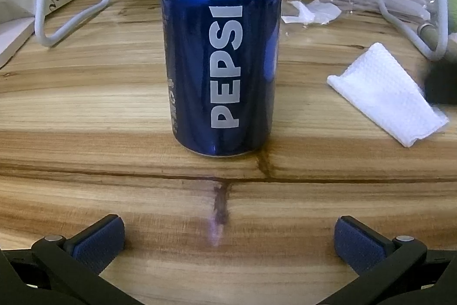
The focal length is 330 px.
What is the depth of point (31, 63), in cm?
32.3
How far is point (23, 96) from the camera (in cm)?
26.4
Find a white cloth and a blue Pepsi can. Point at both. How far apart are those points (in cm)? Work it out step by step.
White cloth: at (375, 83), depth ≈ 24.8 cm
Blue Pepsi can: at (221, 1), depth ≈ 13.6 cm
Offset in the image plane ≈ 12.6 cm
Depth offset = 24.8 − 13.6 = 11.2 cm
Distance = √(offset in the image plane² + depth offset²) = √(12.6² + 11.2²) = 16.9 cm
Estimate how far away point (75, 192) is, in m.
0.173
